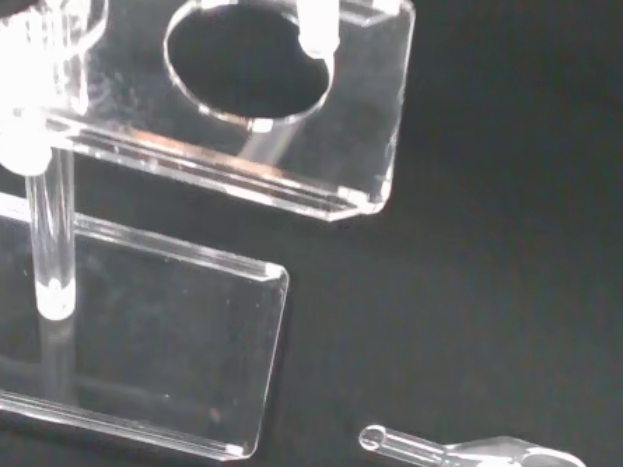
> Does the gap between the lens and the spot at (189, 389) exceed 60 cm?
No
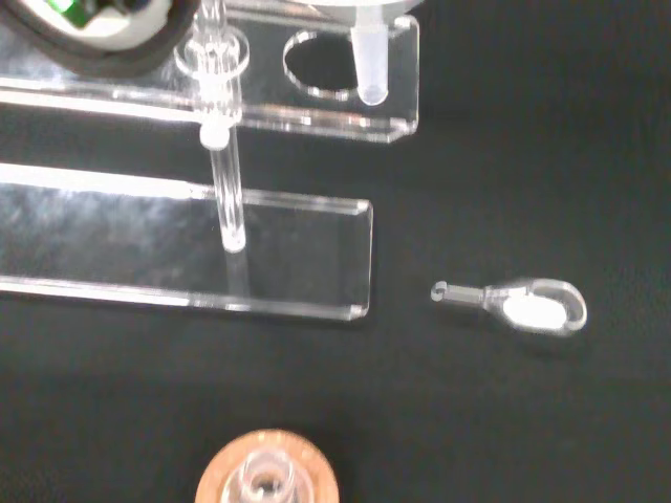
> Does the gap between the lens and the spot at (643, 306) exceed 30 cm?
Yes
